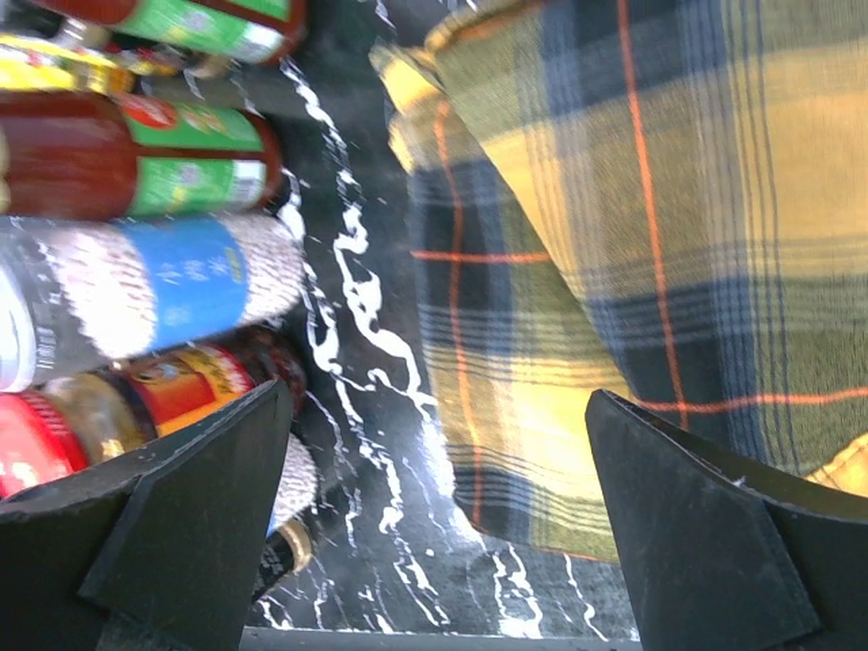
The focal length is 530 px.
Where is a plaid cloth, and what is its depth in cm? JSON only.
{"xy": [638, 172], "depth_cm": 15.6}
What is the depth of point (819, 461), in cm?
16.0
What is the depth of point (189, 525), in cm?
9.0
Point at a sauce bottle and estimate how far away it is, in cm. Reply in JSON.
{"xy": [91, 156], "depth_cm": 20.0}
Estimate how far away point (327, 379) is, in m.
0.306
